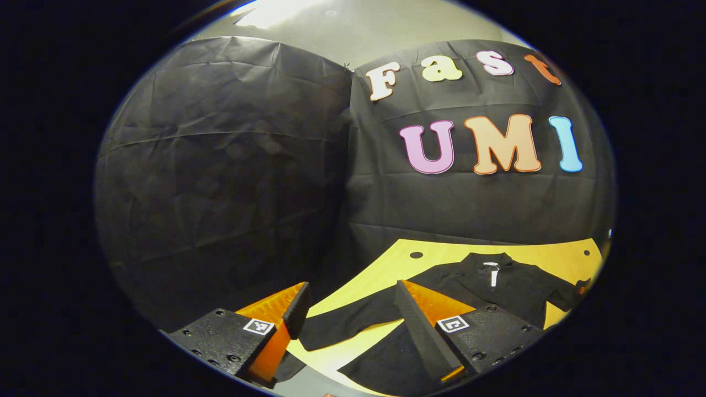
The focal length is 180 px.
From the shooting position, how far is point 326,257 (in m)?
0.87

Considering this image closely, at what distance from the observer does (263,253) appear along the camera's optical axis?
54.1 cm

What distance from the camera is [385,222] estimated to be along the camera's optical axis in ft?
3.30

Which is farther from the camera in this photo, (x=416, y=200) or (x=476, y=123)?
(x=416, y=200)

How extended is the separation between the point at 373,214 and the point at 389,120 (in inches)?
25.80

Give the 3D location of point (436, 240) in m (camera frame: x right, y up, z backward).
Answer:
(0.445, -0.239, -0.834)

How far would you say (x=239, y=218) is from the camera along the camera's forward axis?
477mm

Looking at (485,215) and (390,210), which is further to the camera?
(390,210)

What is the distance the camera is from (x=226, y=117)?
0.42m

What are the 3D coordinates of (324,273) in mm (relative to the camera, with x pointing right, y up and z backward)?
(-151, -442, -848)

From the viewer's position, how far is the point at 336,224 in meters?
0.98

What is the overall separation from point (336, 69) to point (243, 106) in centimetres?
91.7

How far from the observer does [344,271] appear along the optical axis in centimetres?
103.6

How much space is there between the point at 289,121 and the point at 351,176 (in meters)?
0.56

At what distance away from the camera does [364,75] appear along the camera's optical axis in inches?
39.56

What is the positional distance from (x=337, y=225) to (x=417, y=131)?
74.5 cm

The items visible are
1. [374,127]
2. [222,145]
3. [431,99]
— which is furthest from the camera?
[374,127]

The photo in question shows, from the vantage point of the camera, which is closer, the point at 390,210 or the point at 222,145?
the point at 222,145

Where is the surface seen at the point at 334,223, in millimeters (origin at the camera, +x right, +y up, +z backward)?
(-102, -141, -953)

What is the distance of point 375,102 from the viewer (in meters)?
0.97

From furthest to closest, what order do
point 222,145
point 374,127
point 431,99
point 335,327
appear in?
point 374,127 → point 431,99 → point 222,145 → point 335,327

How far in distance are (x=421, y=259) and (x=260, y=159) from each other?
715 mm

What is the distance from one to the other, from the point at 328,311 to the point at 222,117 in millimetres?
752
